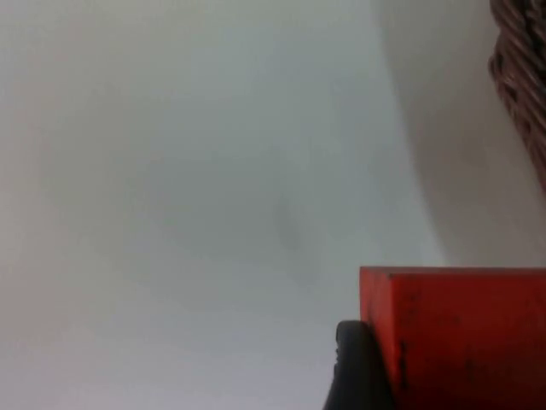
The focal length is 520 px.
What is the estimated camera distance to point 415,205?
0.846ft

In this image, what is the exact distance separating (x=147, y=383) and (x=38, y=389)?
4.9 cm

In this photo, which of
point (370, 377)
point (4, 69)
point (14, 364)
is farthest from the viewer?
point (4, 69)

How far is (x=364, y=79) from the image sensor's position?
10.50 inches

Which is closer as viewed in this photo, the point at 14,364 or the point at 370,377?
the point at 370,377

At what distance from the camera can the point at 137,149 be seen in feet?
0.850

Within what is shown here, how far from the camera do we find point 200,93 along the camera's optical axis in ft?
0.866

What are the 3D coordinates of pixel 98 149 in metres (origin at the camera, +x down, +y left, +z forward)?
(-0.032, 0.087, 0.259)

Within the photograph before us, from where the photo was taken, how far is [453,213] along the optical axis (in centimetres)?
25.8

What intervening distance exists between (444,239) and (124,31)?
19.1 cm

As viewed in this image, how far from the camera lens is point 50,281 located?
24.9 cm

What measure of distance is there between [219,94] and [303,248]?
0.290 ft

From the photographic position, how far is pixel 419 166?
0.855 feet

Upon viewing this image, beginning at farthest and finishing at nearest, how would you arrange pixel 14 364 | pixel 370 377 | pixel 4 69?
pixel 4 69 → pixel 14 364 → pixel 370 377

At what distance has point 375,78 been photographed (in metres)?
0.267

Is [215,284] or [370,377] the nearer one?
[370,377]

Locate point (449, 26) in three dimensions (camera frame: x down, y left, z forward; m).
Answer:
(-0.096, -0.089, 0.272)

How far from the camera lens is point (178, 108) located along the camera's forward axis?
0.263m

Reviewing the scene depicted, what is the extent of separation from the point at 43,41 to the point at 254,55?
0.107 meters

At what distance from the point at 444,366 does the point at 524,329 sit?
14 millimetres

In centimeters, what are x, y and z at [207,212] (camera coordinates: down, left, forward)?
(-0.1, 3.4, 25.5)

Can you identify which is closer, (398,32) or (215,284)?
(215,284)

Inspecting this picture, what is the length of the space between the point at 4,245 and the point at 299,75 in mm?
165
